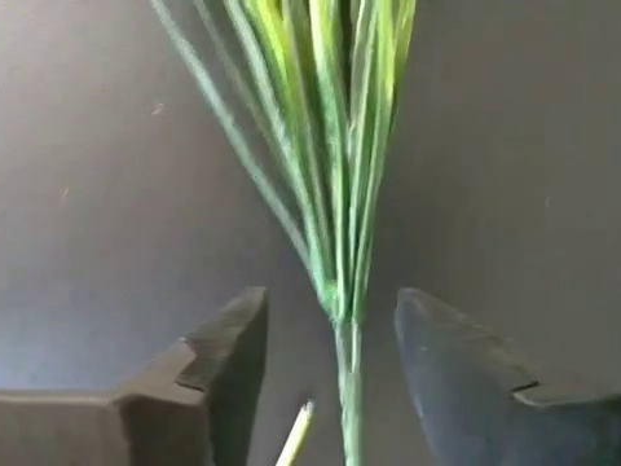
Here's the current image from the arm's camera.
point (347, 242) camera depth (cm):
13
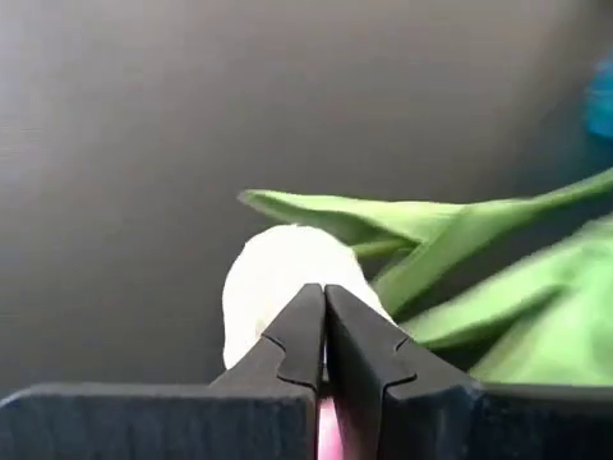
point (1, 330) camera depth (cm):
12
